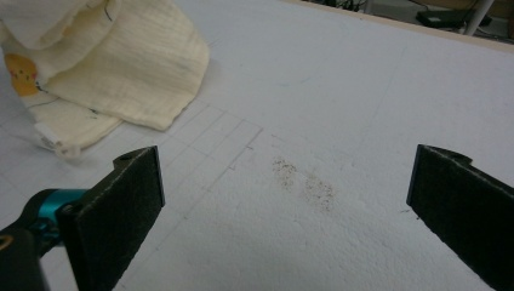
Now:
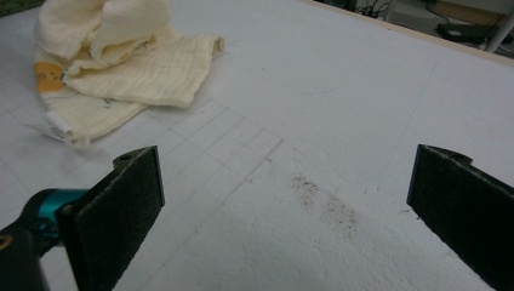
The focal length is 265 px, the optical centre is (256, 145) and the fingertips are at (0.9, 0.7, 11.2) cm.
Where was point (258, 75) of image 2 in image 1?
[238, 72]
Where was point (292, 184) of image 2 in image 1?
[273, 168]
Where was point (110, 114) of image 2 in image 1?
[98, 123]
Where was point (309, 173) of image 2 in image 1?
[288, 157]
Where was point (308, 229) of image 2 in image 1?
[289, 206]
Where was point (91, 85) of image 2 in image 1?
[72, 91]
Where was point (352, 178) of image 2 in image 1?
[328, 158]
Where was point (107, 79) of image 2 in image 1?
[88, 85]
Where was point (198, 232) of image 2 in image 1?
[186, 217]
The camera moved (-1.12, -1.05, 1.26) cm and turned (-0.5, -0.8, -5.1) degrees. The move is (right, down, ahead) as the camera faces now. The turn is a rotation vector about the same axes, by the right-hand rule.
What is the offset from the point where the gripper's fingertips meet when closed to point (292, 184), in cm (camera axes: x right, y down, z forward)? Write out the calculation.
In image 1: (273, 168)
Lens distortion: small
Without the rotation = (273, 168) rotated by (0.5, 0.8, 5.1) degrees = (275, 167)
Parallax in x = 275 - 292 = -17 px
Pixels from centre = 275 - 256 = 19 px
Depth = (focal length * move right - pixels from centre * move ahead) / parallax = (265 * (-1.12) - 19 * 1.26) / (-17) = (-296.8 - 23.94) / (-17) = -320.74 / (-17) = 18.9 cm
Right of the camera = (x - centre x) * depth / focal length = (292 - 256) * 18.9 / 265 = 2.6 cm
Down from the camera = (y - centre y) * depth / focal length = (184 - 145) * 18.9 / 265 = 2.8 cm
Offset = (right, down, depth) - fingertips = (2.6, 2.8, 18.9) - (0.9, 0.7, 11.2) = (1.7, 2.1, 7.7) cm
If I closed now, would that point be between the fingertips? no
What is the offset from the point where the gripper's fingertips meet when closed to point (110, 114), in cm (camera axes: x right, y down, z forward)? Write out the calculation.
In image 1: (98, 123)
Lens distortion: small
Without the rotation = (98, 123) rotated by (0.5, 0.8, 5.1) degrees = (105, 107)
Parallax in y = 107 - 114 = -7 px, too small to triangulate
Depth by eye: about 21.5 cm
Right of the camera = (x - centre x) * depth / focal length = (110 - 256) * 21.5 / 265 = -11.8 cm
Down from the camera = (y - centre y) * depth / focal length = (114 - 145) * 21.5 / 265 = -2.5 cm
Offset = (right, down, depth) - fingertips = (-11.8, -2.5, 21.5) - (0.9, 0.7, 11.2) = (-12.7, -3.2, 10.3) cm
If I closed now, would that point be between the fingertips? no
